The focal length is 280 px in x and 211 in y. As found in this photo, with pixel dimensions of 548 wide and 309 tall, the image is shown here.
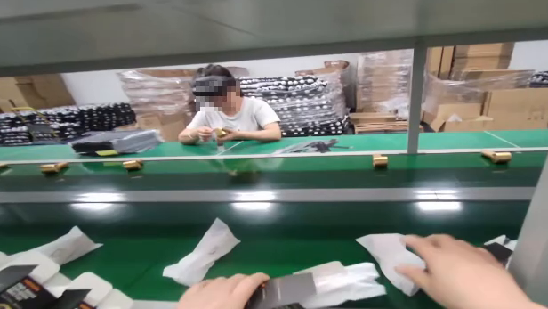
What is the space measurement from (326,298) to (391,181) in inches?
38.22

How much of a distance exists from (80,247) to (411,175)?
105.8 centimetres

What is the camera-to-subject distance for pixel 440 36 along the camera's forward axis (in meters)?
0.76

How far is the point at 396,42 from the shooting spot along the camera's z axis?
2.906 ft

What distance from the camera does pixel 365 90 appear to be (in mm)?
4711

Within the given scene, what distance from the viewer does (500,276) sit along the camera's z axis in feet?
0.66

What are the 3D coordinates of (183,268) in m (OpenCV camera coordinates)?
(-0.134, 0.233, 0.445)

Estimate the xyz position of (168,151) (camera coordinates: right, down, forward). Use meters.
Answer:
(-0.500, -0.009, 1.535)

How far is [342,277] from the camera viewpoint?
0.30 metres

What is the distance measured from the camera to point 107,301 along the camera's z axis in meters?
0.40

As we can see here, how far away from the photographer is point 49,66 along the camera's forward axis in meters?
1.19

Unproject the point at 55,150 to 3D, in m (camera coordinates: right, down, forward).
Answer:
(-0.984, -0.012, 1.545)

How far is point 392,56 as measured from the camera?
4.64 meters

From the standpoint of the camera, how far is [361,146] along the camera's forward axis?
1.15 metres
